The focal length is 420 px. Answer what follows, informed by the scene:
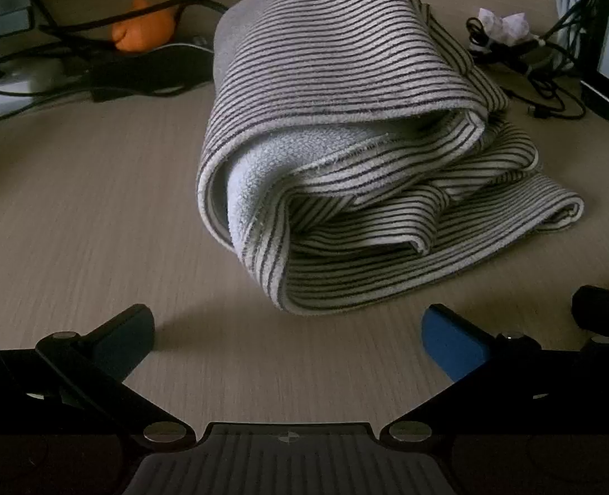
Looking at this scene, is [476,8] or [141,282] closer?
[141,282]

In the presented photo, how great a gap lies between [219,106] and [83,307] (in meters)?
0.107

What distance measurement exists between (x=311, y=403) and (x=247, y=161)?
0.091 m

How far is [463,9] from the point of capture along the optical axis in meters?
0.360

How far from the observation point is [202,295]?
0.173m

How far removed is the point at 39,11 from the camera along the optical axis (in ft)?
0.968

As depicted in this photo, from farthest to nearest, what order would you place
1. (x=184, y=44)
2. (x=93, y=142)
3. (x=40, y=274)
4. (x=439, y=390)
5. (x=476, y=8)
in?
(x=476, y=8) > (x=184, y=44) > (x=93, y=142) > (x=40, y=274) > (x=439, y=390)

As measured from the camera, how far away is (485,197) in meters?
0.203

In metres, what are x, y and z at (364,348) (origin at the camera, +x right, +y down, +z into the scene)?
(0.023, 0.039, 0.157)

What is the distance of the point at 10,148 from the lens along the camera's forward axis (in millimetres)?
259

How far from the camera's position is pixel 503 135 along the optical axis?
194mm

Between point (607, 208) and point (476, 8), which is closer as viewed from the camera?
point (607, 208)

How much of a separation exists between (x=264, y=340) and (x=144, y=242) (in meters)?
0.082

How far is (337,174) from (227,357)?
0.266 feet

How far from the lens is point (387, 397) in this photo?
0.143 m

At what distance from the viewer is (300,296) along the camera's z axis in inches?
6.45

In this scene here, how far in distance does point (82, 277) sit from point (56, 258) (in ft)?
0.075

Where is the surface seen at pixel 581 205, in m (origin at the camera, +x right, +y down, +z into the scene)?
(0.160, -0.021, 0.201)

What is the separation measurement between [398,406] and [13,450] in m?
0.123

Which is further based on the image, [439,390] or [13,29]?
[13,29]

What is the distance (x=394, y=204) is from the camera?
0.565 feet

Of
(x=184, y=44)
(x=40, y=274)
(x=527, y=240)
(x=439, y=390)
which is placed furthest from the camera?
(x=184, y=44)

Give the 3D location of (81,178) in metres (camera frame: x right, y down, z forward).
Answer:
(-0.139, -0.041, 0.232)
